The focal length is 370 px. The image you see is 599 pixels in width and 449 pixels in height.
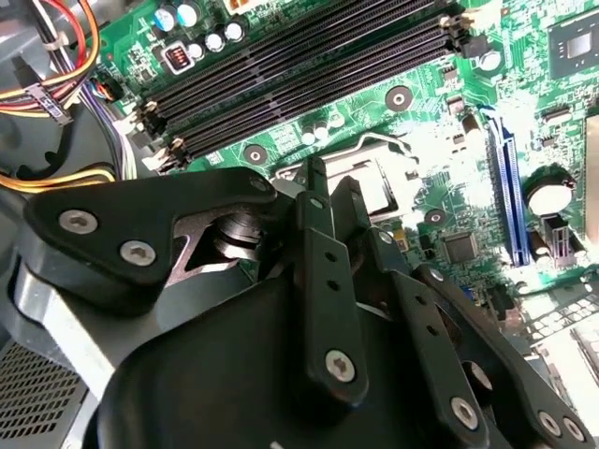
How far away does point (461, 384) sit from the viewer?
0.075 m

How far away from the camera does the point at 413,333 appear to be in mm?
83

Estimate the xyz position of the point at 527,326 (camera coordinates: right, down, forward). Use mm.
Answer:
(142, 65, 228)

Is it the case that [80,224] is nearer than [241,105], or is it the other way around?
[80,224]

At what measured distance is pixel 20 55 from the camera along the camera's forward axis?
0.138 metres

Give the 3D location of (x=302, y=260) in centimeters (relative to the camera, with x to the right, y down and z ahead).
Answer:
(0.1, 0.9, 9.0)

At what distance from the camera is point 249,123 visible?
0.574 ft

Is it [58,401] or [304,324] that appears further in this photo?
[58,401]

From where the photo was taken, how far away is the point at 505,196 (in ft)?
0.605

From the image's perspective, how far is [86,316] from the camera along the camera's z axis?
6.8 centimetres

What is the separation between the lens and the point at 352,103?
0.557 ft

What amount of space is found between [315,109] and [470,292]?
16.0 centimetres

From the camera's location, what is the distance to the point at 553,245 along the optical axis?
0.201 metres

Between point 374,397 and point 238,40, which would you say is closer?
point 374,397

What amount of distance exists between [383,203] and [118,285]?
0.506ft

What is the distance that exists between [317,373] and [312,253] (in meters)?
0.035

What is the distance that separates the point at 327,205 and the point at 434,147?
85 mm

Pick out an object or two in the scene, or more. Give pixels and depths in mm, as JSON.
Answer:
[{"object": "cpu", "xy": [374, 182], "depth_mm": 190}]
